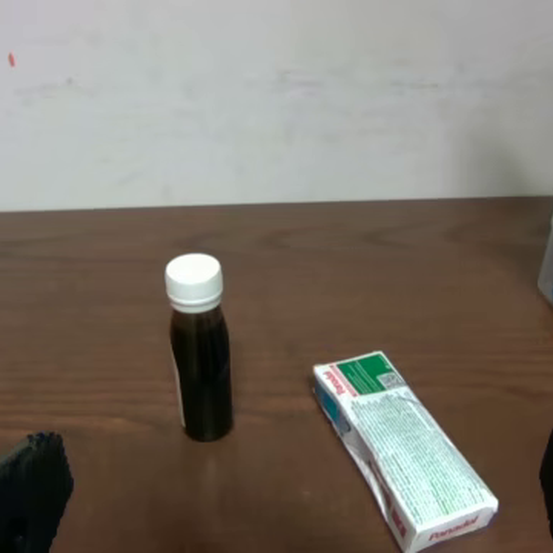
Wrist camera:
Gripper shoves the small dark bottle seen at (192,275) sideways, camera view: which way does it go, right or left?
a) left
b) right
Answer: a
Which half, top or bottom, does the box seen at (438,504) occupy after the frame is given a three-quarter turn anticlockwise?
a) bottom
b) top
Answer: a
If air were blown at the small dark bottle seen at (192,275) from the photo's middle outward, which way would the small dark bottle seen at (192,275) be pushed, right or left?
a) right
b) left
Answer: b
